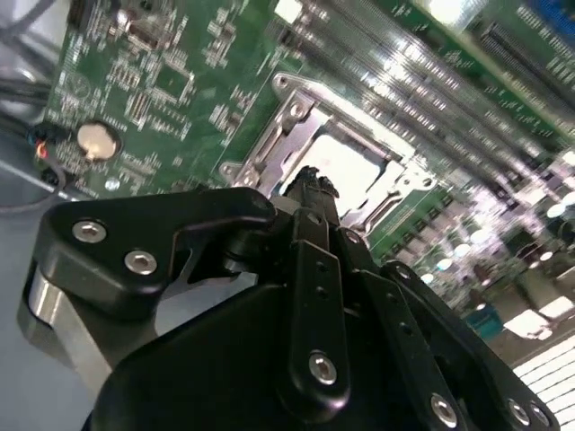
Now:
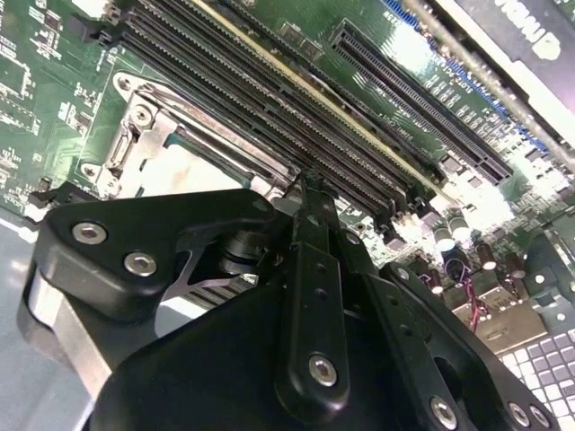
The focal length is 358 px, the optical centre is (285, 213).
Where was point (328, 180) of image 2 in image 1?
[454, 159]
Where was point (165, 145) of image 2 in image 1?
[314, 137]
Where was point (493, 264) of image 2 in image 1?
out of view
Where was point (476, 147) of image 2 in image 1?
out of view
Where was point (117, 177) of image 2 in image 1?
[258, 172]
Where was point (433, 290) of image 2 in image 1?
[541, 258]
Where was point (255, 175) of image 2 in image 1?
[390, 159]
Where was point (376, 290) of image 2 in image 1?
on the gripper
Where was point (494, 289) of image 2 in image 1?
out of view
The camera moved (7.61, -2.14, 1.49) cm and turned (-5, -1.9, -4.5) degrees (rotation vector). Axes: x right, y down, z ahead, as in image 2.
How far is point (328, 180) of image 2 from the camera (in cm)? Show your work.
In image 1: (454, 159)
Lens distortion: small
With the camera's turn undone = (454, 159) rotated by (5, 1.9, 4.5) degrees = (477, 140)
Shift in x = 477 - 328 = 149 px
Pixels from centre = 477 - 285 = 192 px
Depth = (focal length * move right - pixels from centre * move ahead) / shift = (358 * 7.61 - 192 * 1.49) / 149 = (2724.38 - 286.08) / 149 = 2438.3 / 149 = 16.4 cm
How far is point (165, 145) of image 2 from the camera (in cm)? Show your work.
In image 1: (314, 137)
Lens distortion: small
With the camera's turn undone = (314, 137) rotated by (5, 1.9, 4.5) degrees = (334, 106)
Shift in x = 334 - 165 = 169 px
Pixels from centre = 334 - 285 = 49 px
Depth = (focal length * move right - pixels from centre * move ahead) / shift = (358 * 7.61 - 49 * 1.49) / 169 = (2724.38 - 73.01) / 169 = 2651.37 / 169 = 15.7 cm
